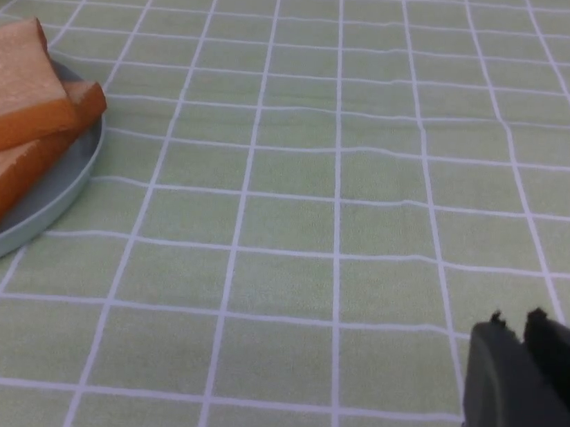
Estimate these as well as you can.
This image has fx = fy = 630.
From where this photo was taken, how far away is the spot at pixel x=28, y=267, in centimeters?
Close to 27.4 cm.
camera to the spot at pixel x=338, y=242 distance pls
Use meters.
Estimated at 0.292 m.
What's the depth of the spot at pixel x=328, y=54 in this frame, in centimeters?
It's about 41.8 cm away.
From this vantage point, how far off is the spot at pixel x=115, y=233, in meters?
It's roughly 0.291 m from the lens.
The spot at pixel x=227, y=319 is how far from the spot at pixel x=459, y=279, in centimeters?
About 10.3 cm apart.
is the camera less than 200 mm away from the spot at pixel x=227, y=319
No.
